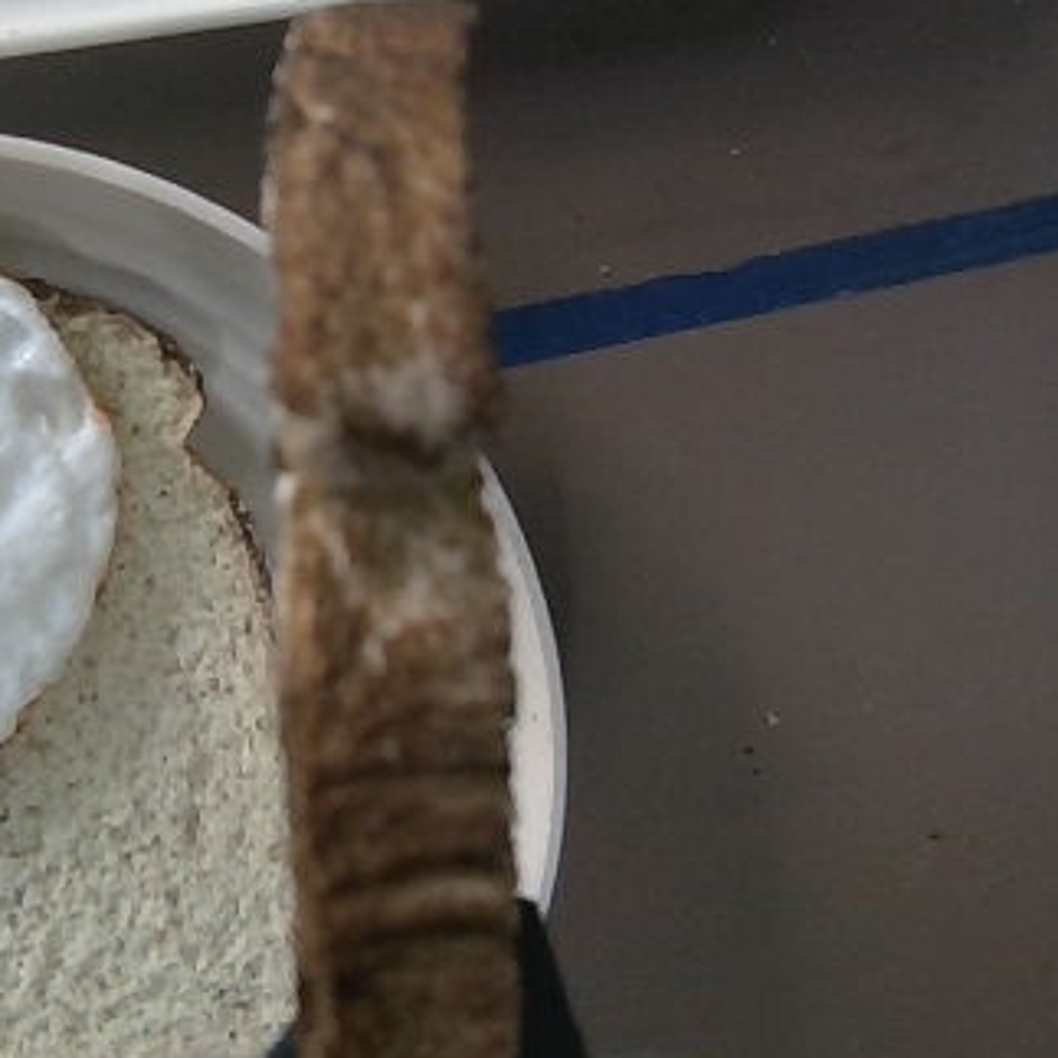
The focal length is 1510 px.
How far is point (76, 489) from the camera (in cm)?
22.3
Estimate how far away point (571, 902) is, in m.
0.273
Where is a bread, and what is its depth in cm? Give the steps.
Pixel: (384, 375)
Opposite edges: (281, 619), (507, 612)
Apparent size = √((507 − 281)² + (619 − 612)²) = 226 px
Physical size ≈ 1.5 cm
Depth = focal length × physical size / apparent size = 1510 × 1.5 / 226 = 10.0 cm
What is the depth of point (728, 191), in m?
0.259
